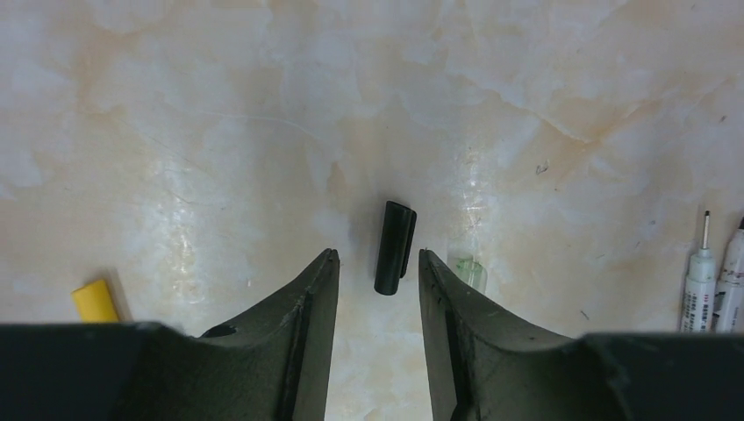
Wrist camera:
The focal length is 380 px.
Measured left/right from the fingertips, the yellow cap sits 12.2 cm left.
